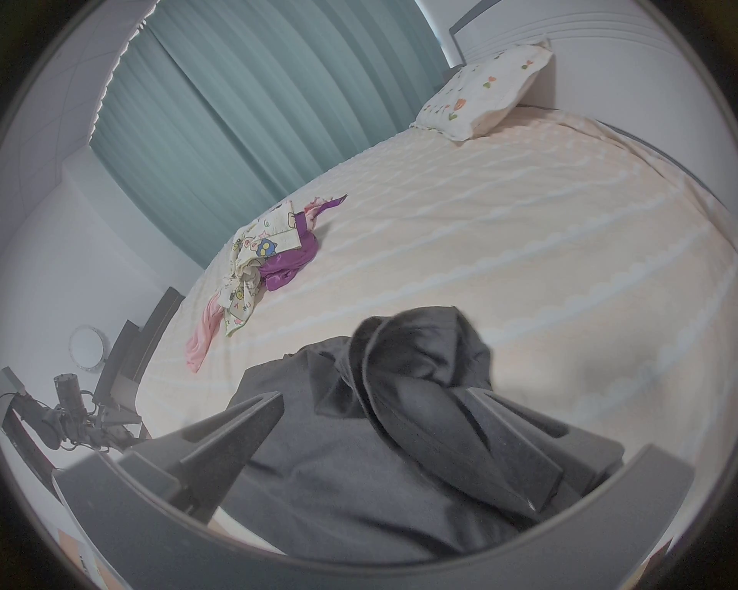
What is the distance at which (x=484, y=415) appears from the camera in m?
0.07

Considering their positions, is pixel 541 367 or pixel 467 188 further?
pixel 467 188

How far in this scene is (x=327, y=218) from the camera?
487 mm

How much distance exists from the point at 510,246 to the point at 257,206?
1.97 m

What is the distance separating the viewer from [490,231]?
0.21 m

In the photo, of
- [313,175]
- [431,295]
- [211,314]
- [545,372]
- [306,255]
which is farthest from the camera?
[313,175]

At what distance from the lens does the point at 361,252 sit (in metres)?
0.31

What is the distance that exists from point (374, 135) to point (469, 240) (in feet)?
4.68

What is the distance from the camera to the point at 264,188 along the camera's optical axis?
142.5 centimetres

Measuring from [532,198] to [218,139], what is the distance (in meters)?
2.00

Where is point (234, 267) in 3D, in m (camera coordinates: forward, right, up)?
(0.421, -0.322, 0.067)

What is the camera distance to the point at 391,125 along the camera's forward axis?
1115 mm

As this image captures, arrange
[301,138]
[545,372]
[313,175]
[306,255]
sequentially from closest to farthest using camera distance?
[545,372], [306,255], [301,138], [313,175]

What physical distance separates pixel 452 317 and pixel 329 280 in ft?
0.69

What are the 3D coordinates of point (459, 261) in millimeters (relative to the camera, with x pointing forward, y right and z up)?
(210, 101, 38)

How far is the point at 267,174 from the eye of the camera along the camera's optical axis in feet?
4.54

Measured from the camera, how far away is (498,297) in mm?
163

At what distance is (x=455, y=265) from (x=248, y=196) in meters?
1.94

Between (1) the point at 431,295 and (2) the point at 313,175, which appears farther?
(2) the point at 313,175

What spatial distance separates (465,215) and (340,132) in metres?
1.42

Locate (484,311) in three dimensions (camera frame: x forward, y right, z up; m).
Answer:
(0.163, 0.104, -0.014)

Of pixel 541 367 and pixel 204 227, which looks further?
pixel 204 227

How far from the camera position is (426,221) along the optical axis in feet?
0.92
